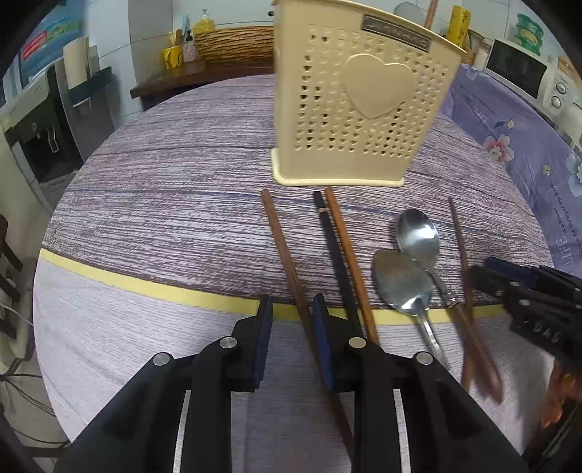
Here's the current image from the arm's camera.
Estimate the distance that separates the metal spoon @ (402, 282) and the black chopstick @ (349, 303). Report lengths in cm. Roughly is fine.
4 cm
